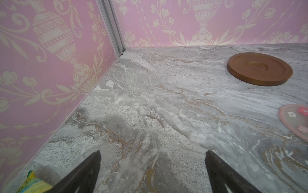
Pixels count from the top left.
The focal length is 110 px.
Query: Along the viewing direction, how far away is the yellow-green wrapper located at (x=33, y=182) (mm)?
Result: Approx. 134 millimeters
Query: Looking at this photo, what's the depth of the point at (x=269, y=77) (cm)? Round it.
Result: Approx. 21 centimeters
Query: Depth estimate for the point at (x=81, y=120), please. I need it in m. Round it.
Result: Approx. 0.21 meters
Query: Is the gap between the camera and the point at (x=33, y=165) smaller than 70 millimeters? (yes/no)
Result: No
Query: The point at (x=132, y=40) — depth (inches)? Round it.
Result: Approx. 18 inches
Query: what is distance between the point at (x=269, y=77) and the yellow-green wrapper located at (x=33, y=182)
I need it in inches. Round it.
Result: Approx. 16 inches
